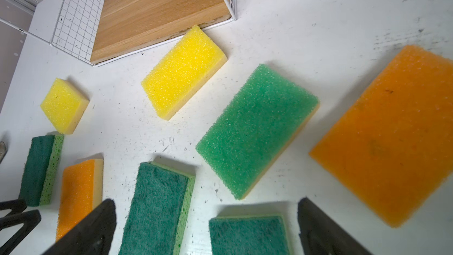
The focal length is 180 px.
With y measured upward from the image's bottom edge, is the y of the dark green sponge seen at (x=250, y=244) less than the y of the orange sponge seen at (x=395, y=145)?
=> yes
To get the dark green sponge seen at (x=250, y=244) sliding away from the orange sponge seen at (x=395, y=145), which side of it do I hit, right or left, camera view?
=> right
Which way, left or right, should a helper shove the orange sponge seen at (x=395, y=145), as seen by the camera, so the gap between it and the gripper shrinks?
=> left
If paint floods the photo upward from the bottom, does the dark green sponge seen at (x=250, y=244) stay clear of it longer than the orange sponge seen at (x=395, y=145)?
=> no
